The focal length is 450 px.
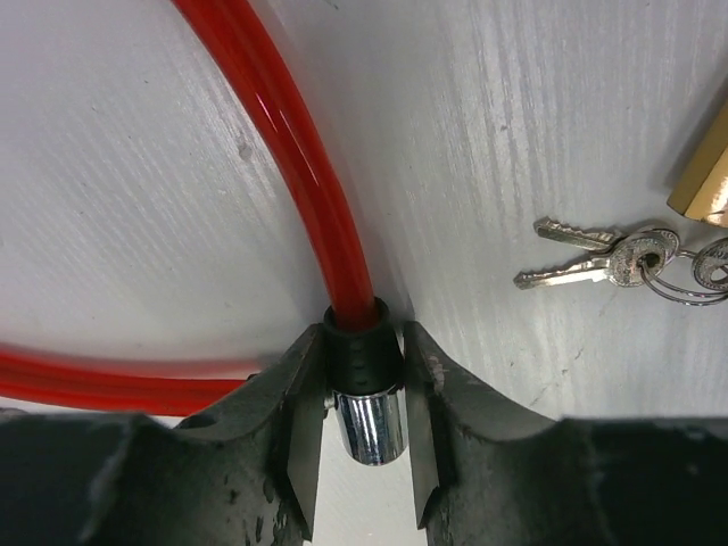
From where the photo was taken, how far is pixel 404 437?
0.495 feet

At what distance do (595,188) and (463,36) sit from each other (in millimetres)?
54

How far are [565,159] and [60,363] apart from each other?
0.578 feet

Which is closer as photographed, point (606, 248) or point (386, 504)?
point (606, 248)

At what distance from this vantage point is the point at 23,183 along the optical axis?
0.116 metres

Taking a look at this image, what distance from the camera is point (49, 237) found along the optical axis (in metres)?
0.125

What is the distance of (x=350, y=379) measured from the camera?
0.423ft

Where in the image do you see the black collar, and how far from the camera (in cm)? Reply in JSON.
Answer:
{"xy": [341, 340], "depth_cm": 12.5}

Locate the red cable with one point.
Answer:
(308, 172)

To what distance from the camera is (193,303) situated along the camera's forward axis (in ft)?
0.460

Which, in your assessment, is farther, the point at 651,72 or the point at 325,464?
the point at 325,464

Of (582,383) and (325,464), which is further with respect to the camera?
(325,464)

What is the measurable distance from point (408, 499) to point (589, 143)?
0.586 ft

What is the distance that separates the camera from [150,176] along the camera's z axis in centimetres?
11.5

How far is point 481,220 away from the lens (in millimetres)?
124

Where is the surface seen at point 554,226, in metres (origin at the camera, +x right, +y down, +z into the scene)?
(0.052, -0.013, 0.125)

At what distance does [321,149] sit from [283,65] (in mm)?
20

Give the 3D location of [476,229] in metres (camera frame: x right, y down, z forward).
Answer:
(0.030, -0.012, 0.126)

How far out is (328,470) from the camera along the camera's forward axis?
19.6 cm
